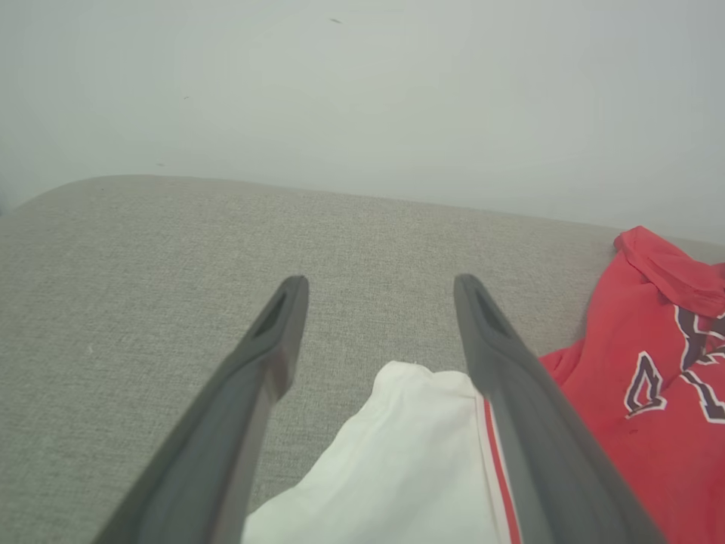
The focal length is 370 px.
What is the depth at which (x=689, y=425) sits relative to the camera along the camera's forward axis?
169 mm

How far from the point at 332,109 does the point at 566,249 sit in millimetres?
368

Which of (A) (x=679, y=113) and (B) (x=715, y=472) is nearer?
(B) (x=715, y=472)

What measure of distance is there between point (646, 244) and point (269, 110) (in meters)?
0.50

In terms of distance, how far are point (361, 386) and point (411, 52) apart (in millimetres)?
442

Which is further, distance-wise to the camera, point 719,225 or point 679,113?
point 719,225

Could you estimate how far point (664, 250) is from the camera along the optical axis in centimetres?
30.6

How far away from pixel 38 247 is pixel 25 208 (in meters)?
0.10

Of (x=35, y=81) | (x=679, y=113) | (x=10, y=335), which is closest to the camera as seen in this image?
(x=10, y=335)

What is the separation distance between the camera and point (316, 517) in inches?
6.23

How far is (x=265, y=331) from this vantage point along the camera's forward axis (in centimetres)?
8.6

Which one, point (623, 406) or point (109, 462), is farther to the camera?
point (623, 406)

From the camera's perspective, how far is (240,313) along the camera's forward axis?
0.821ft

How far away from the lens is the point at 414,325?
250 millimetres

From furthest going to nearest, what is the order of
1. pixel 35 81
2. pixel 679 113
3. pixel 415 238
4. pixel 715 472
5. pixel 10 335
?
pixel 35 81, pixel 679 113, pixel 415 238, pixel 10 335, pixel 715 472

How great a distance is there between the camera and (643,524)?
4.7 centimetres

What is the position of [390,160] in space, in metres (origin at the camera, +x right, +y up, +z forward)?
(0.041, 0.171, 0.561)

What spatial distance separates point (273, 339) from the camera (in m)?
0.08

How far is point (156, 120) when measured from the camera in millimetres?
561

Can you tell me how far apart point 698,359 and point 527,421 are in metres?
0.25

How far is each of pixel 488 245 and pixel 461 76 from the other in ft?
0.91

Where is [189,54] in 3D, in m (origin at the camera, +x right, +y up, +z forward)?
(-0.234, 0.294, 0.499)

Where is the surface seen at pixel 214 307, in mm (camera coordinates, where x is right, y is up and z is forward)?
(-98, -24, 254)
